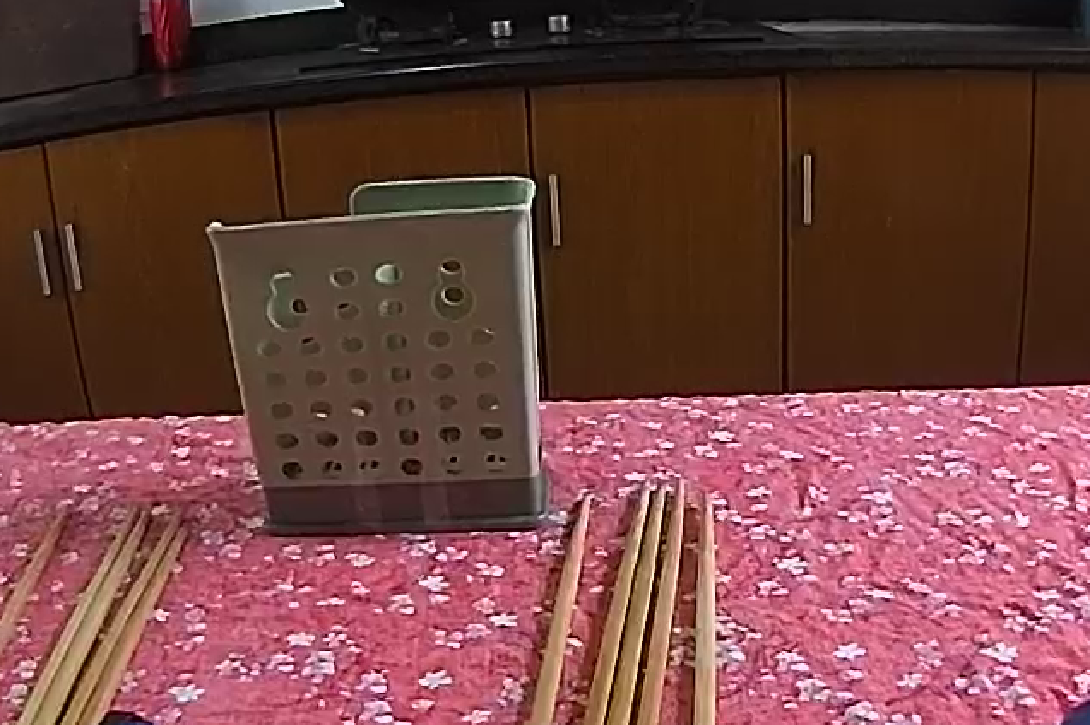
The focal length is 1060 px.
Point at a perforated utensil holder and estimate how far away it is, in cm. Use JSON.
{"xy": [384, 339], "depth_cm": 42.7}
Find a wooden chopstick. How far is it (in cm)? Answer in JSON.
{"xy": [575, 546], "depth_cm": 43.9}
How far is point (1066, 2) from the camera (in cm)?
201.9
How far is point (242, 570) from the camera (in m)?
0.432
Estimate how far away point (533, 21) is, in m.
1.734
